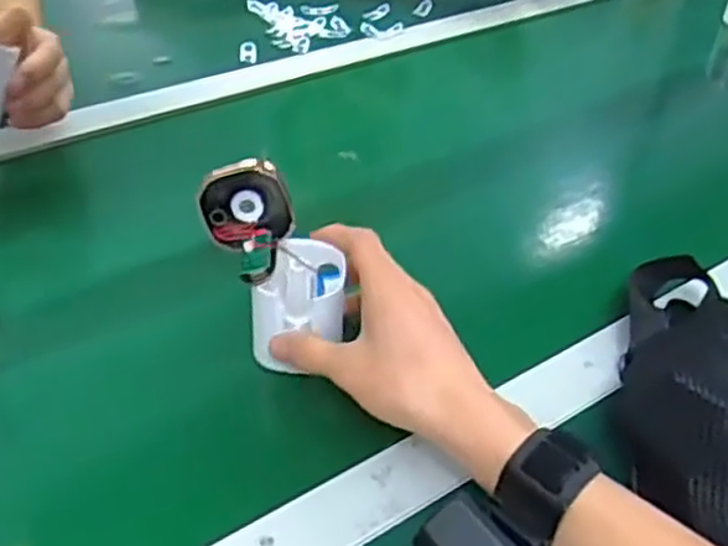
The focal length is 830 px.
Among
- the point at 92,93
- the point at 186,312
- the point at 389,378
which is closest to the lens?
the point at 389,378

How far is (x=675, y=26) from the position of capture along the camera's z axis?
3.689 ft

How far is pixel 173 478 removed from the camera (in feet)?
1.748

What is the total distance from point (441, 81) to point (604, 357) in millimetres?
467

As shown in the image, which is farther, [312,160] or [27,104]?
[312,160]

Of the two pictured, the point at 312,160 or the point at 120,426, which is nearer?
the point at 120,426

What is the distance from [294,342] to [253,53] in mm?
441

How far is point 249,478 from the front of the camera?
542mm

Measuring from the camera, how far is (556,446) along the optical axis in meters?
0.398

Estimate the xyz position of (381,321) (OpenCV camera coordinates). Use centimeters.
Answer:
(1.0, 2.6, 45.2)

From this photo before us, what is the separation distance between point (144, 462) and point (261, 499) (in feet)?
0.258

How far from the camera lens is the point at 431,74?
90.3cm

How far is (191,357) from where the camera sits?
54.1cm

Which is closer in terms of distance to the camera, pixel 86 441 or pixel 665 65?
pixel 86 441

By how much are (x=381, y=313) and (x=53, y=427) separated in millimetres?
218

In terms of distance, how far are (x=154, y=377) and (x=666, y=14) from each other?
902mm

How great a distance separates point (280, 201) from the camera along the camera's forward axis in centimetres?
49.3

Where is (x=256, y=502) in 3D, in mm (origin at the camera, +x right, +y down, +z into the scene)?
(-69, 148, 541)

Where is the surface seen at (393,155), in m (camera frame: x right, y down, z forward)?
(0.033, -0.136, 0.959)

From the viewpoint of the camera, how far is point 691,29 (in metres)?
1.114

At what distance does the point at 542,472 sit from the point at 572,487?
0.015 metres

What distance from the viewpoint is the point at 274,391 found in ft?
1.792

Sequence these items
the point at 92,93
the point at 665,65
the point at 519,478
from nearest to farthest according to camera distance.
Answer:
the point at 519,478, the point at 92,93, the point at 665,65
